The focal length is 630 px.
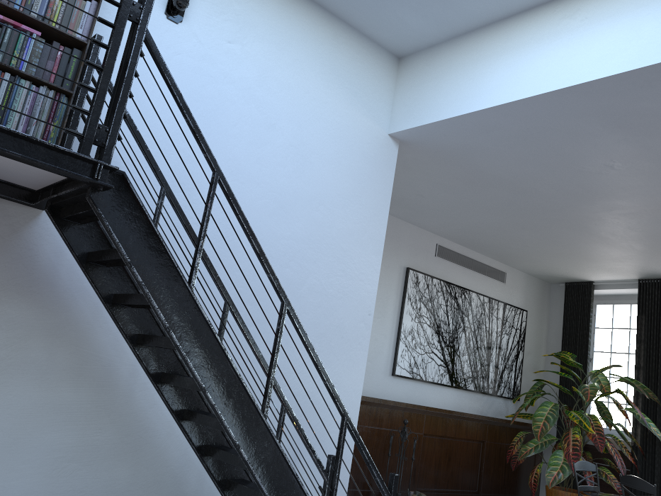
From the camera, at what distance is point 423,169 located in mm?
5755

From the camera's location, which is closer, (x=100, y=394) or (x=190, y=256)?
(x=100, y=394)

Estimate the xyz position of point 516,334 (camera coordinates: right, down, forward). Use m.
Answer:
(2.62, 1.21, 8.88)

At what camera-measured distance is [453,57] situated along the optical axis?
4.76m

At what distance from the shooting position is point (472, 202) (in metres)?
6.43

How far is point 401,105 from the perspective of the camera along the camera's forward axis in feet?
16.6

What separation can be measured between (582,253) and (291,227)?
183 inches

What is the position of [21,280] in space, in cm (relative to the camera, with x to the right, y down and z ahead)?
(-159, 17, 325)

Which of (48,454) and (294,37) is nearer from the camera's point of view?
(48,454)

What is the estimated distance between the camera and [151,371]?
11.1 feet

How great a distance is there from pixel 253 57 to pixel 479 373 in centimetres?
557

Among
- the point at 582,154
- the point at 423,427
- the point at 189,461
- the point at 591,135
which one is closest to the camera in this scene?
the point at 189,461

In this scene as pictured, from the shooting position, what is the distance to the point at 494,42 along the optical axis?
4.48 m

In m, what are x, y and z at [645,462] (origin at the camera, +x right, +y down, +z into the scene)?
(3.88, 2.63, 7.81)

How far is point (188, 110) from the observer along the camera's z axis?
2.96m

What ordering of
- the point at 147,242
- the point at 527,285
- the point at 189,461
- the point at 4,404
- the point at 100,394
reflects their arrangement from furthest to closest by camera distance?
the point at 527,285, the point at 189,461, the point at 100,394, the point at 4,404, the point at 147,242

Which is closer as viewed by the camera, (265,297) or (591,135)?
(265,297)

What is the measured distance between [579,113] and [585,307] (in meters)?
5.42

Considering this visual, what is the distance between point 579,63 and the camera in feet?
12.8

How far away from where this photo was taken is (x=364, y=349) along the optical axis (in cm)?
480

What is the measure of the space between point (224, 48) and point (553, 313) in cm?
712

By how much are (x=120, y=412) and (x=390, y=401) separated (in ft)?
13.4

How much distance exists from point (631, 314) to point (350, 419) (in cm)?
674
